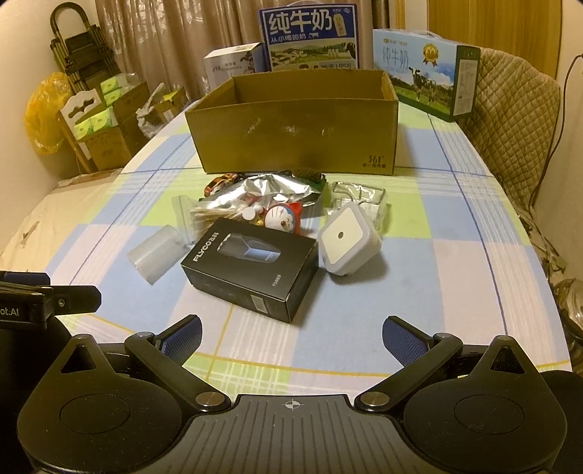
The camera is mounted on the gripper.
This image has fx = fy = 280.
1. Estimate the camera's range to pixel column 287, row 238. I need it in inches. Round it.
11
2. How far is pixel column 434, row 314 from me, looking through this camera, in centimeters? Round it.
25
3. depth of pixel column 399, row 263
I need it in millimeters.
305
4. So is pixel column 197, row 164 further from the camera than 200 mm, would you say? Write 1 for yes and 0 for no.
1
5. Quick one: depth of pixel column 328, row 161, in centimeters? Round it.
43
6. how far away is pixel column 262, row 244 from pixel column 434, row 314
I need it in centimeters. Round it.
19
